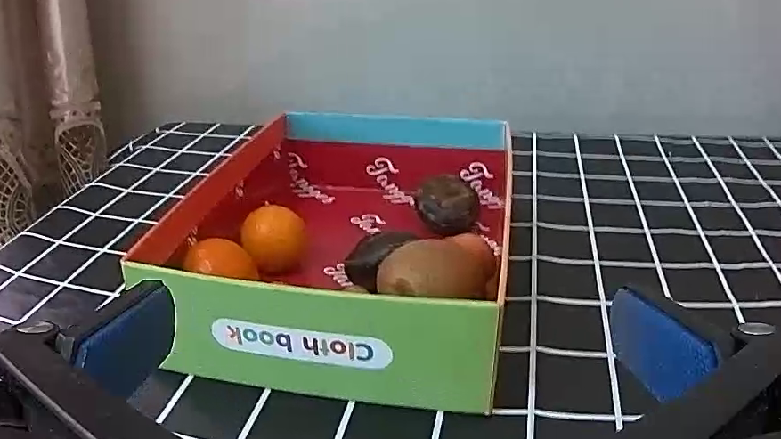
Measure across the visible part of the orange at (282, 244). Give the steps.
Physical span ≈ 4.0 cm
Endpoints: (254, 210), (298, 264)
Span in the image = √((298 - 254)² + (264 - 210)²) = 70 px
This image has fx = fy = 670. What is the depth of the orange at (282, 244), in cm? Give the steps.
Distance = focal length · physical span / span in the image = 670 · 4.0 / 70 = 38.3 cm
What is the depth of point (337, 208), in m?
0.468
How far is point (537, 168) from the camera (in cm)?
54.3
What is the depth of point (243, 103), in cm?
70.9
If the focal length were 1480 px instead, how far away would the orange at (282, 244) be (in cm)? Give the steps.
Distance = focal length · physical span / span in the image = 1480 · 4.0 / 70 = 84.6 cm
